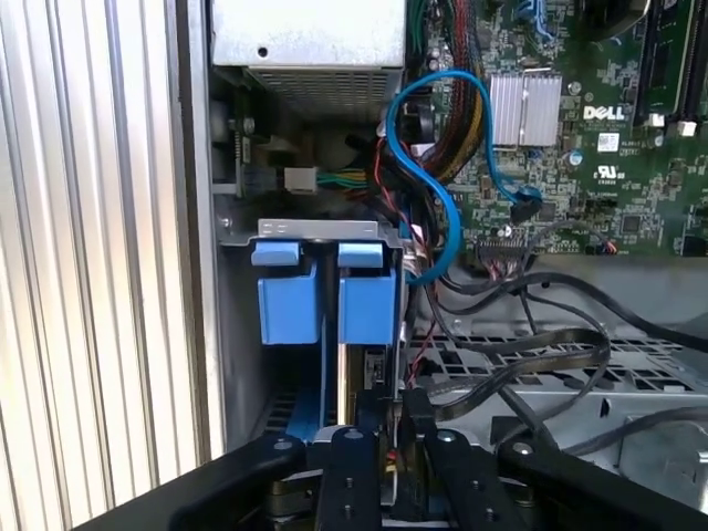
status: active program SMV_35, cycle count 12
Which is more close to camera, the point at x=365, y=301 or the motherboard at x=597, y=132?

point at x=365, y=301

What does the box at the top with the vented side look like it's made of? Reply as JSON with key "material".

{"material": "metal"}

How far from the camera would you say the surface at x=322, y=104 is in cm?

20.7

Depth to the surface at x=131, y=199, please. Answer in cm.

31.8

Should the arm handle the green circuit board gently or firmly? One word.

Gently

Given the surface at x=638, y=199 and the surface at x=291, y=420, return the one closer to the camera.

surface at x=291, y=420

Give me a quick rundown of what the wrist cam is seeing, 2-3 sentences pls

The camera is looking down into an open Dell computer chassis, with a green circuit board at the upper right and a metal box at the top. Several cables run through the middle, and a black gripper reaches in from the bottom near a pair of blue plastic parts. A ribbed, light-coloured surface fills the left side.

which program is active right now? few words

Program SMV_35

